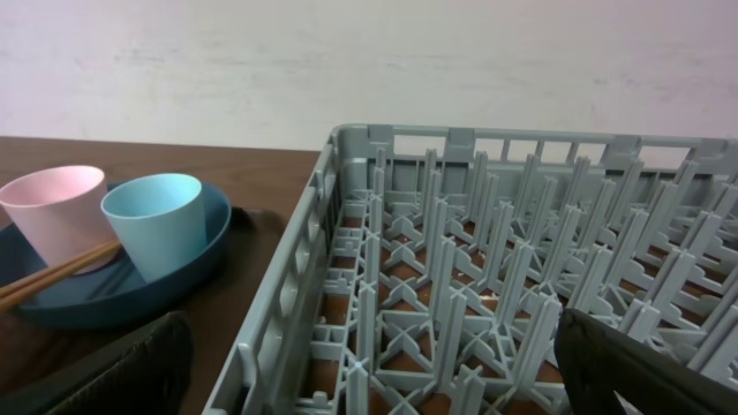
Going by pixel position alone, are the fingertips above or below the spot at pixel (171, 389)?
In the shot, the fingertips are above the spot at pixel (171, 389).
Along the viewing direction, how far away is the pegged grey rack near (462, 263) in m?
0.362 m, roughly.
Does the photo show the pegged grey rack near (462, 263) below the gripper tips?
No.
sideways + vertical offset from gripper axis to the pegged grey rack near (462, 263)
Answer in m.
The gripper should go 0.092 m right and 0.129 m down.
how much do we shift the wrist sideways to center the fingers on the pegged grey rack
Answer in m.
Around 0.092 m right.
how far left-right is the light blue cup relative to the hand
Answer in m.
Maybe 0.198 m left.
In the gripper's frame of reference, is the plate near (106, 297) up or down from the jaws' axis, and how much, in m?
The TCP, moving up or down in the end effector's frame to center on the plate near (106, 297), needs to go 0.101 m down.
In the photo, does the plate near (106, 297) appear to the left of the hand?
yes
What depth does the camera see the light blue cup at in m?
Its depth is about 0.331 m.
